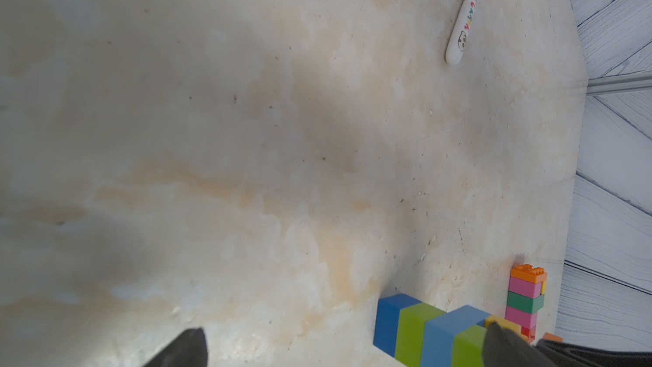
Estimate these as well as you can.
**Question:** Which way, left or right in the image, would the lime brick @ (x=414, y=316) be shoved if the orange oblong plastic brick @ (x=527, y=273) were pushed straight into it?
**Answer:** left

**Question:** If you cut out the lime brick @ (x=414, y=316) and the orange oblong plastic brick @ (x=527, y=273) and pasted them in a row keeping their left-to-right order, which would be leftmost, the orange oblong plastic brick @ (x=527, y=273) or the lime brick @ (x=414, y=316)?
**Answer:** the lime brick

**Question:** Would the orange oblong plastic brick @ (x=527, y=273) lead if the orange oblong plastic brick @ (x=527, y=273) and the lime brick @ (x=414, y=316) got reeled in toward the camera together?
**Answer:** no

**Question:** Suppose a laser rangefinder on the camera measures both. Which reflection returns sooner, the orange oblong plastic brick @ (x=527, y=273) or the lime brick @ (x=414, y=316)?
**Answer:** the lime brick

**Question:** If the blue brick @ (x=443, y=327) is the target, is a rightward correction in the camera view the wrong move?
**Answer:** no

